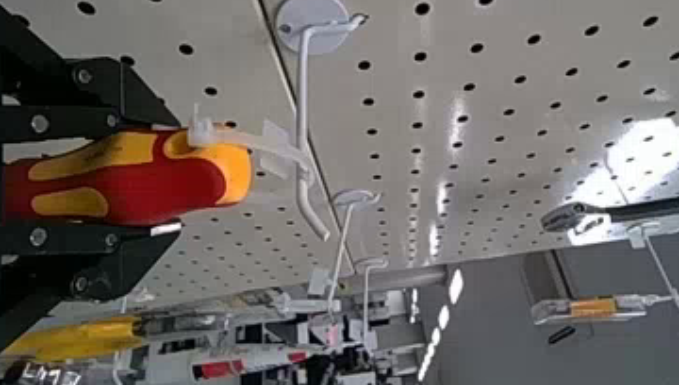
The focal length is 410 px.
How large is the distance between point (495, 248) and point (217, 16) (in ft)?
1.353

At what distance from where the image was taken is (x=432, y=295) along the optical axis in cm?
551.7

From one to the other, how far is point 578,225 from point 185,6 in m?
0.300

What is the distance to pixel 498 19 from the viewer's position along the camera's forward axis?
0.190 meters

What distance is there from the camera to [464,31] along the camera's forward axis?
7.67 inches

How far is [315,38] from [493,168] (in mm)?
191

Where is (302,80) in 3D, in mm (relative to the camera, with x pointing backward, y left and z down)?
(-169, 15, -47)

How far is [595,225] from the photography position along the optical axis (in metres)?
0.309

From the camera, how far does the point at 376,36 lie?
194 mm

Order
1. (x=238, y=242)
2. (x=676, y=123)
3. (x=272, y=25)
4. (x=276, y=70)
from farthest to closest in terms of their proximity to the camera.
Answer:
1. (x=238, y=242)
2. (x=676, y=123)
3. (x=276, y=70)
4. (x=272, y=25)

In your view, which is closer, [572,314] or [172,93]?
[172,93]

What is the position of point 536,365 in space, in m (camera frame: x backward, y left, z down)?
(-3.278, -1.585, 1.390)

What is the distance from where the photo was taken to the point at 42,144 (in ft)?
0.784

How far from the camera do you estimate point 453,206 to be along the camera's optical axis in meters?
0.369

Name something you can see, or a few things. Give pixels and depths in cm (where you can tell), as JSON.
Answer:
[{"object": "screwdriver", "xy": [163, 185]}, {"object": "white hook", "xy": [304, 116], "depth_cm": 16.3}]

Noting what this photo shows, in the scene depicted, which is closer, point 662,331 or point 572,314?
point 572,314

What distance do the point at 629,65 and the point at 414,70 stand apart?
125mm

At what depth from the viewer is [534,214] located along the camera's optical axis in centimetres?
40.4
